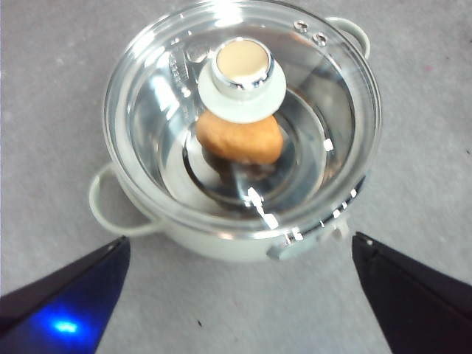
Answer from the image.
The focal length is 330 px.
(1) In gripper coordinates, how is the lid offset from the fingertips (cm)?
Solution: right by 0.2 centimetres, up by 2.0 centimetres and forward by 15.1 centimetres
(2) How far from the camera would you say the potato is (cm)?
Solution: about 31.2 centimetres
